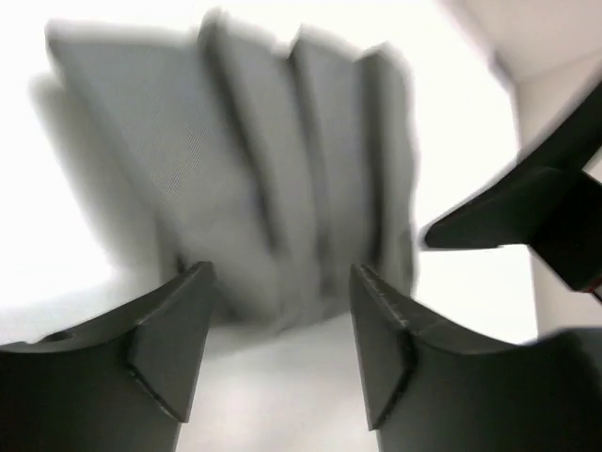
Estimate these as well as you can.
Along the viewing direction, how far away is the surface at x=415, y=47 in centimetres? approx. 48.3cm
Along the viewing direction, how far away is the surface at x=125, y=200 in centimetres? approx. 21.0cm
Along the viewing direction, how far away is the surface at x=174, y=431 in centimetres? approx. 10.3cm
Along the viewing direction, how far away is the surface at x=581, y=92 in centimetres? approx. 75.8cm
Along the viewing direction, how far away is the surface at x=398, y=41 in centimetres? approx. 45.2cm
